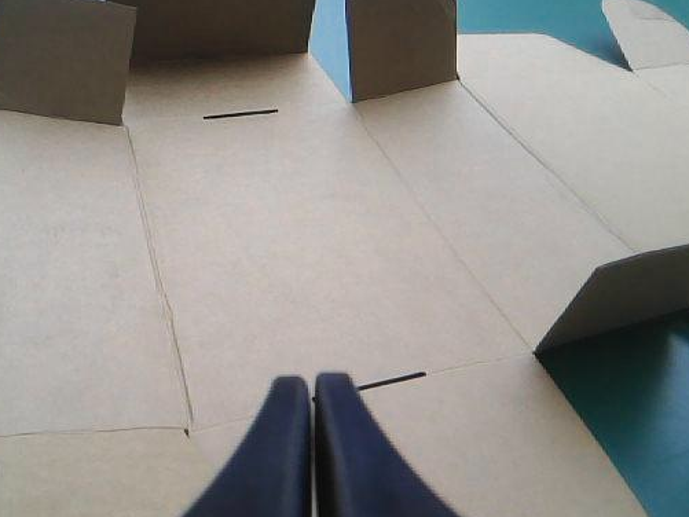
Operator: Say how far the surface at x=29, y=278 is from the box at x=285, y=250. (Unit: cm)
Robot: About 14.4 cm, straight-line.
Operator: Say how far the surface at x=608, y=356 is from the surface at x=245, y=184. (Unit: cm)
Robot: About 24.8 cm, straight-line.
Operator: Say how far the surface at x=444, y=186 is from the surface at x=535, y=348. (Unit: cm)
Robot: About 15.2 cm, straight-line.
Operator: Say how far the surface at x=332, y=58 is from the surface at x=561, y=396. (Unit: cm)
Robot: About 38.6 cm, straight-line.
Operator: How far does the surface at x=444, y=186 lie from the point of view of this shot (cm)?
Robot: Approximately 47.7 cm.
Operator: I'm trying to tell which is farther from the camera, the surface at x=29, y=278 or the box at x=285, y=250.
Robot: The box at x=285, y=250, by depth.
